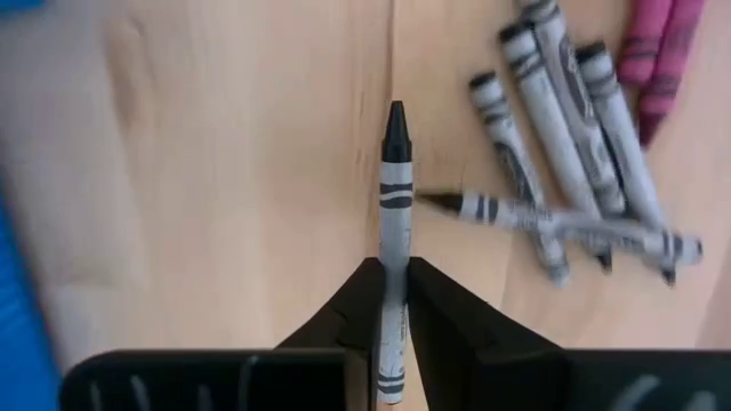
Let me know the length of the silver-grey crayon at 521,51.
From one end to the other, the silver-grey crayon at 521,51 is roughly 6.2 cm.
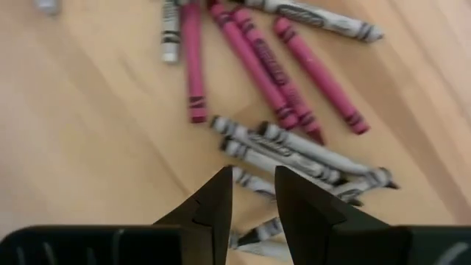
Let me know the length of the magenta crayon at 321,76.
From one end to the other, the magenta crayon at 321,76 is roughly 8.2 cm.
